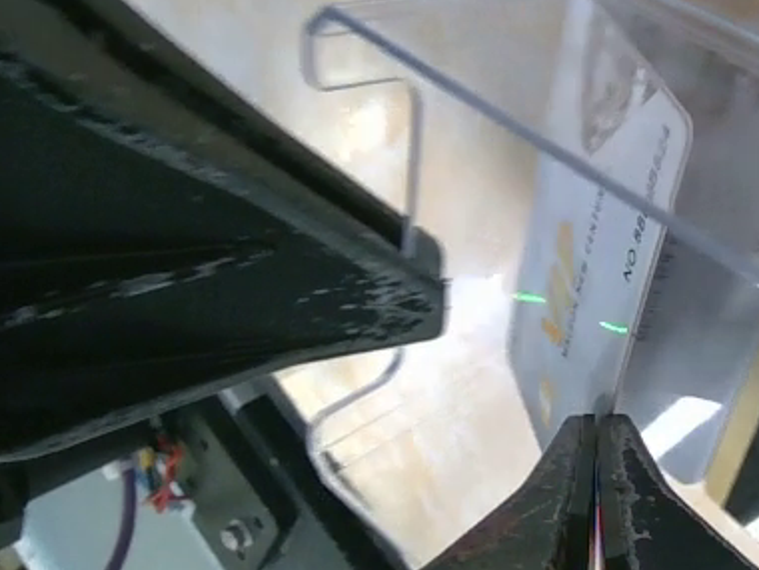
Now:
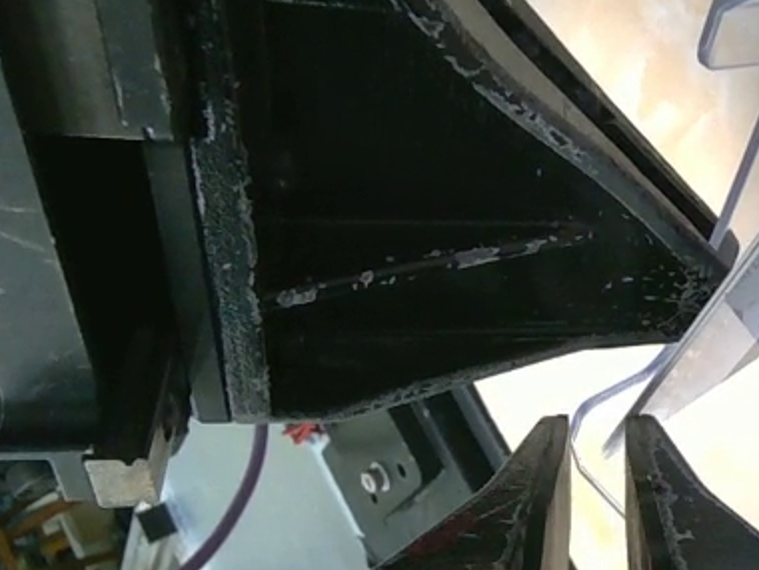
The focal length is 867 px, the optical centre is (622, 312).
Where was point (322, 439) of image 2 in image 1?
[188, 505]
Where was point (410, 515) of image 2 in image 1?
[279, 566]
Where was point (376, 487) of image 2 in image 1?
[238, 543]
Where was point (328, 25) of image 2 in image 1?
out of view
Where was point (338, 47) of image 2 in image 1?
out of view
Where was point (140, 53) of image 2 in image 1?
out of view
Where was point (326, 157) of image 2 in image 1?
out of view
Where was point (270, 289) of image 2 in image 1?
out of view
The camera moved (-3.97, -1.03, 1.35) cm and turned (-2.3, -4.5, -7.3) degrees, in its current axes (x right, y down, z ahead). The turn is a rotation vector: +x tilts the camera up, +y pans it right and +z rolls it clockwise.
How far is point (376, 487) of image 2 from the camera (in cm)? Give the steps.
Same point in image 1: (238, 543)
Lens distortion: small
Corrected for the turn = (238, 543) rotated by (2.3, 4.5, 7.3) degrees = (297, 455)
Disparity in x = 297 - 376 = -79 px
Pixels from centre = 297 - 622 = -325 px
Depth = (focal length * move right - pixels from centre * move ahead) / disparity = (867 * (-3.97) - (-325) * 1.35) / (-79) = (-3441.99 - (-438.75)) / (-79) = -3003.24 / (-79) = 38.0 cm
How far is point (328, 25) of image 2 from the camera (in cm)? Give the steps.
Same point in image 1: out of view, so can't triangulate
Depth ~ 9.6 cm
